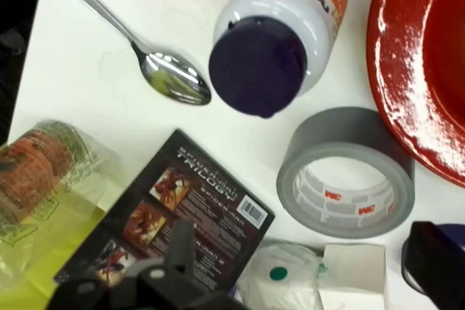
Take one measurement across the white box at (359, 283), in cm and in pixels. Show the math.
Actual size ~ 6.1 cm
Opposite edges: (318, 284), (385, 283)
Size in pixels = sqrt((385 - 318)**2 + (284 - 283)**2) = 67 px
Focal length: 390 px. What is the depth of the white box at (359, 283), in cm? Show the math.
Depth = focal length * actual size / size in pixels = 390 * 6.1 / 67 = 35.5 cm
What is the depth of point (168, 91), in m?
0.347
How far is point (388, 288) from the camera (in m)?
0.424
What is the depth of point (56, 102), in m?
0.414
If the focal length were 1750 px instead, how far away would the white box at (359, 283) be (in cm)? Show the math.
Depth = focal length * actual size / size in pixels = 1750 * 6.1 / 67 = 159.3 cm
